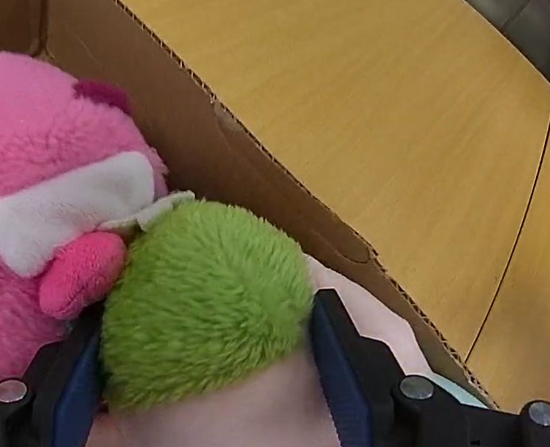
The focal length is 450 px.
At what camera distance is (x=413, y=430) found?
0.237ft

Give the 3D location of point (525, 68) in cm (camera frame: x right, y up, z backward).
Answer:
(32.0, 18.2, -47.6)

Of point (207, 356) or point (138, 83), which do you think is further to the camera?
point (138, 83)

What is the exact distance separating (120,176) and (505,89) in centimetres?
44.5

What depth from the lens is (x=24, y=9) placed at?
0.651 ft

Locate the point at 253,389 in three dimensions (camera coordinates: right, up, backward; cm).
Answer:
(-0.4, -3.9, -10.0)

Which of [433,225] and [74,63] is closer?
[74,63]

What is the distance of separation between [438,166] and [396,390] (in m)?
0.260

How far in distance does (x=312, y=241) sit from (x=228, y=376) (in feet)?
0.223

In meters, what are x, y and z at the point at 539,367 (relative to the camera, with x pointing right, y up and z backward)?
(0.188, -0.103, -0.265)

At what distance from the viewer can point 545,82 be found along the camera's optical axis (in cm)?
48.2

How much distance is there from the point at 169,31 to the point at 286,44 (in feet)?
0.286

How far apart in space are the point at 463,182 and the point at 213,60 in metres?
0.200

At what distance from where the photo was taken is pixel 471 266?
27.8cm

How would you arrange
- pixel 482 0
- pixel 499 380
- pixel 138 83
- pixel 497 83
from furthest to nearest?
pixel 482 0 → pixel 497 83 → pixel 499 380 → pixel 138 83

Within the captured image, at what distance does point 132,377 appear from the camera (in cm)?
9.4

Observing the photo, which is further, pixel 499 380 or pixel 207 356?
pixel 499 380

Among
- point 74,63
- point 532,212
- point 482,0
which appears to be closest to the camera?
point 74,63

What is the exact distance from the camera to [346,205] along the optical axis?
26.0 cm

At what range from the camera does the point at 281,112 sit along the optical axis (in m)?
0.275

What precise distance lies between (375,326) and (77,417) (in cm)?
8.1

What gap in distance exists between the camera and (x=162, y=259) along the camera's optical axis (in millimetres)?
100

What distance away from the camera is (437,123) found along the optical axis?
1.103ft
